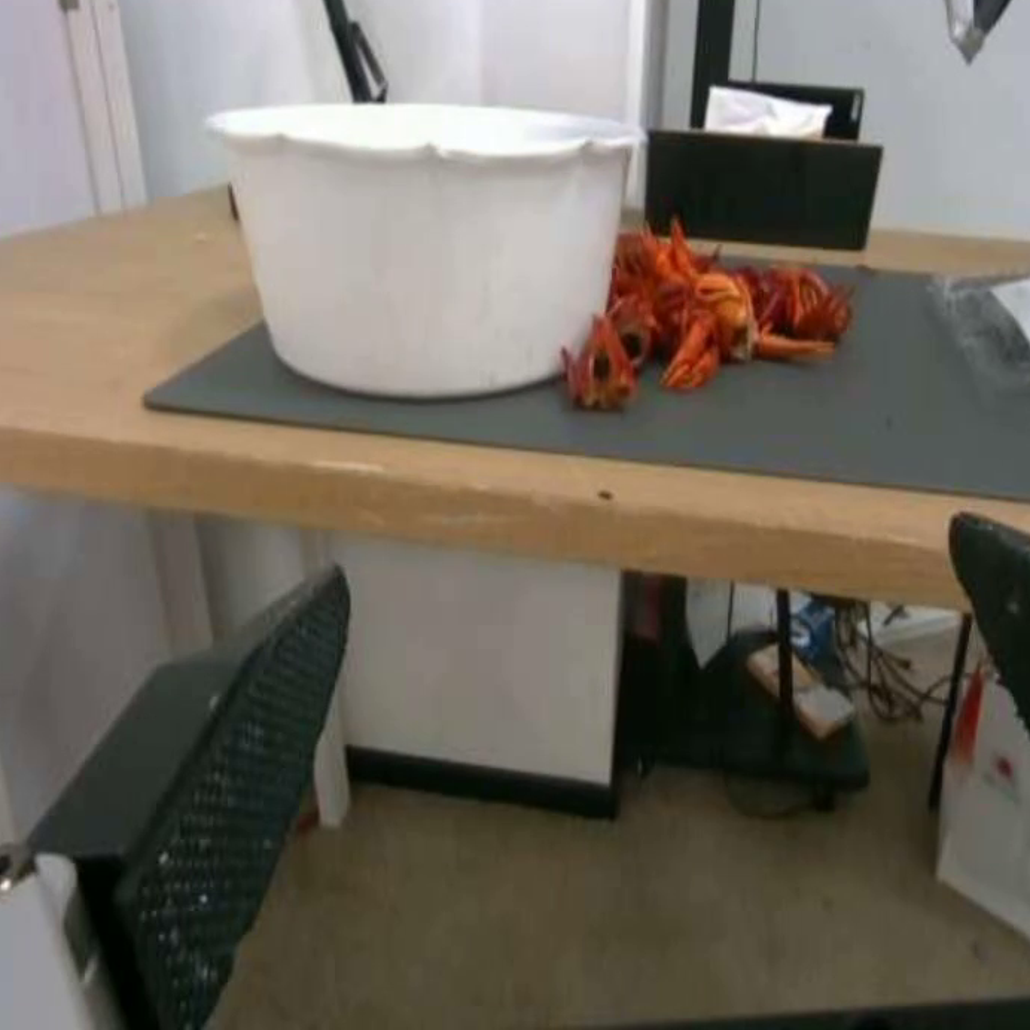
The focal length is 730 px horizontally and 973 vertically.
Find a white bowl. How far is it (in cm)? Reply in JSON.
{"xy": [433, 243], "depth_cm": 31.1}
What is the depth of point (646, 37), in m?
0.828
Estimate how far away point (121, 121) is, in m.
0.804
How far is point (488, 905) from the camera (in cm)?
109.1
